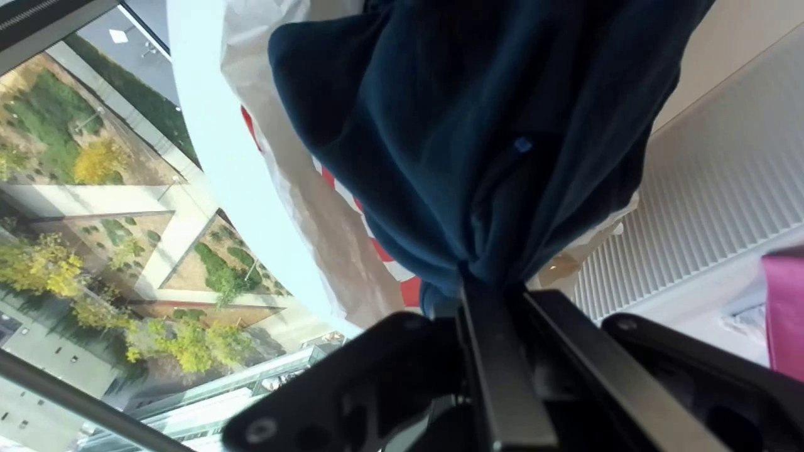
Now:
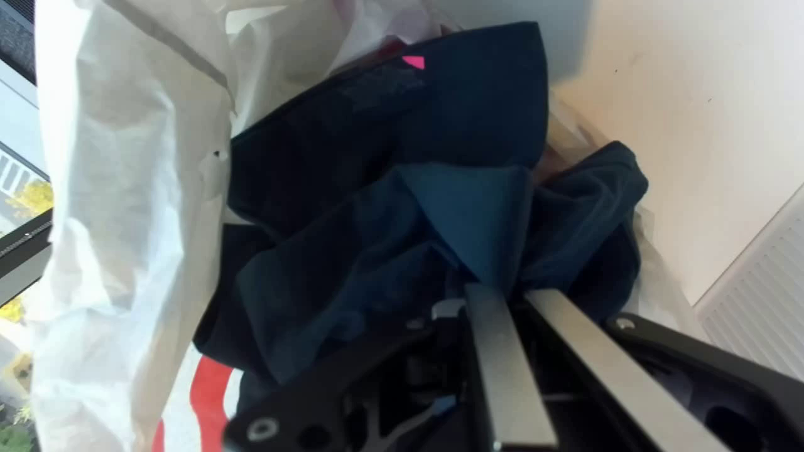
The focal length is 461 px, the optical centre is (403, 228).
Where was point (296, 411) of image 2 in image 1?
on the gripper
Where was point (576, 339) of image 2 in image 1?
on the gripper
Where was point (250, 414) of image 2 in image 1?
on the gripper
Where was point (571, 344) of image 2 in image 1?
on the gripper
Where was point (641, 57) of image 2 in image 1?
out of view
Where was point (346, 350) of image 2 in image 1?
on the gripper
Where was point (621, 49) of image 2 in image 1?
out of view
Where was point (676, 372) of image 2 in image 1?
on the gripper
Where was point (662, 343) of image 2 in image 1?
on the gripper
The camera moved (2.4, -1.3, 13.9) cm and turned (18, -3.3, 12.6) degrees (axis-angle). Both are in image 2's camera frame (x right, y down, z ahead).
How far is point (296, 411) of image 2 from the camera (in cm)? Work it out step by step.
Match in image 1: it moves with the camera, so can't triangulate
Depth by eye ~ 8.6 cm
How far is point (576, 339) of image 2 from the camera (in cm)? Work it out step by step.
Match in image 1: it moves with the camera, so can't triangulate
Depth by eye ~ 10.8 cm
